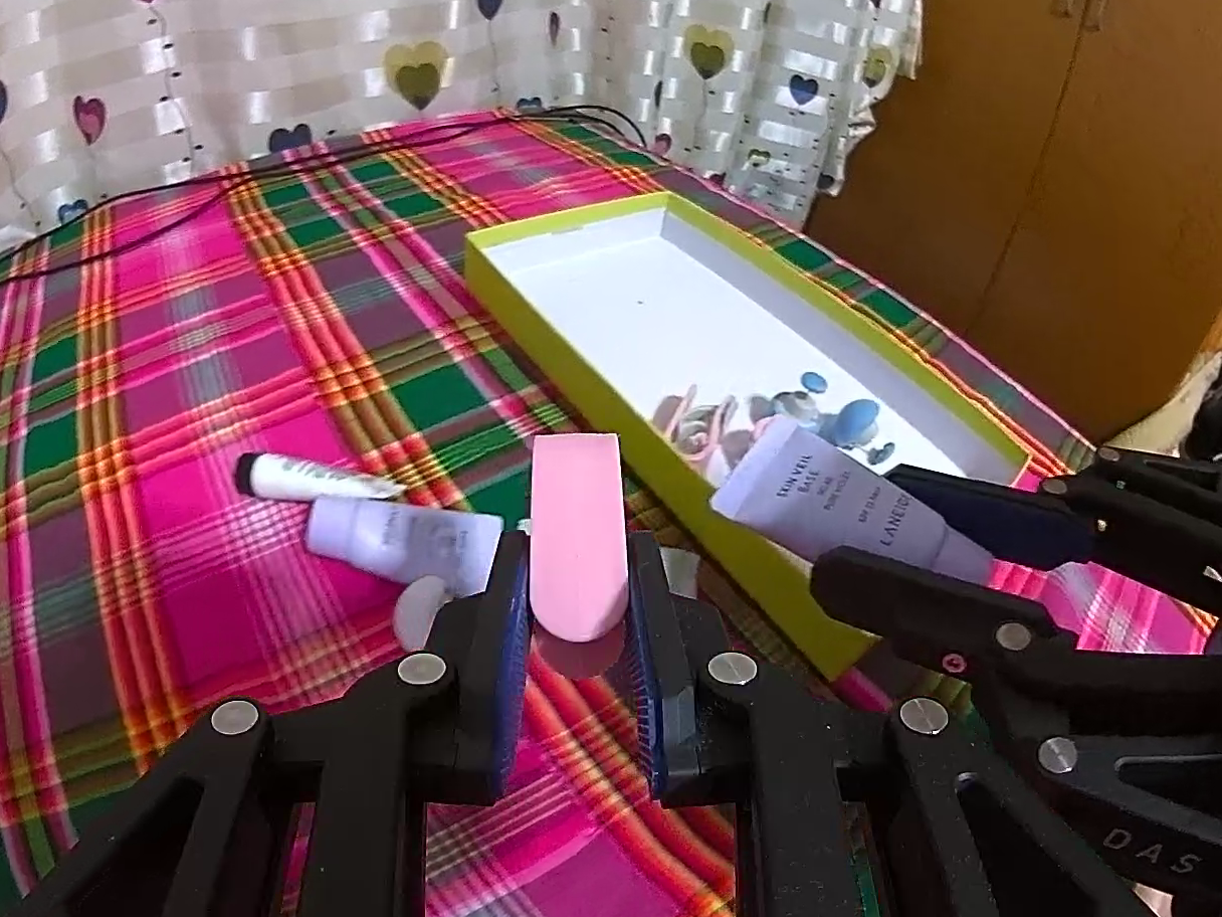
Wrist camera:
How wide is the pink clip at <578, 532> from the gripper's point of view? 1.8 centimeters.
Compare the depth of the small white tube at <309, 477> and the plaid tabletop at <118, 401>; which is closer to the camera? The small white tube.
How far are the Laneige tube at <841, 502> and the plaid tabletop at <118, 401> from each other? 32.6 centimeters.
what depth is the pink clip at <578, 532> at 11.6 centimeters.
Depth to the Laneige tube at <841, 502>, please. 13.9 centimeters.
